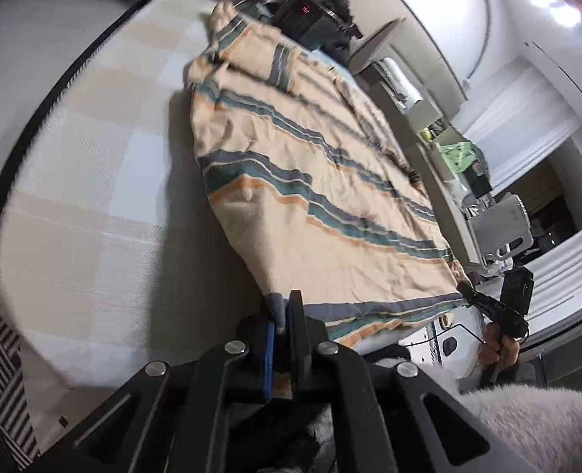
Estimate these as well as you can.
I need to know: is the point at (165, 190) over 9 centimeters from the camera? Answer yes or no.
yes

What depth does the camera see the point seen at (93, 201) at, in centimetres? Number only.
12.9

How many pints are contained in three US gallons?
24 US pints

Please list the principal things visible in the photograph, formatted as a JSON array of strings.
["striped cloth", "pale tabletop", "black gripper", "second black gripping device", "human hand", "fluffy white material"]

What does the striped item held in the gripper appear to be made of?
Woven fabric

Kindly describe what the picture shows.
A black gripper holds one end of a beige cloth with dark and orange stripes that lies across a pale tabletop, while a hand with another black device is at the cloth's far right corner.

